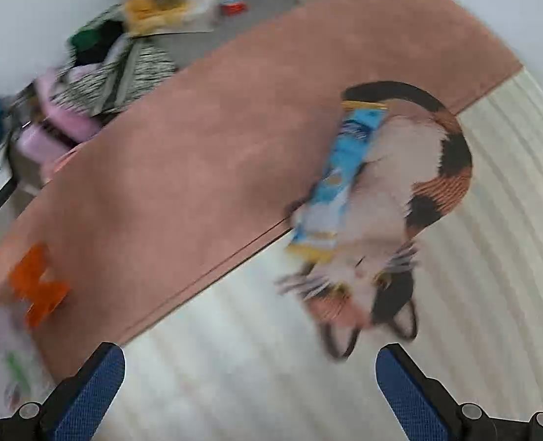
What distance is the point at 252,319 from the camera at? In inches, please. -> around 10.4 inches
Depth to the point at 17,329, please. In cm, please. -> around 26.2 centimetres
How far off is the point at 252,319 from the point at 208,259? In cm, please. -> around 7.0 centimetres
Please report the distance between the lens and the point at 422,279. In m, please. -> around 0.259 metres
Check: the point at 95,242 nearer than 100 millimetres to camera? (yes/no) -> no
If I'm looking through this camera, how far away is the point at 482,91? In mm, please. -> around 298 millimetres
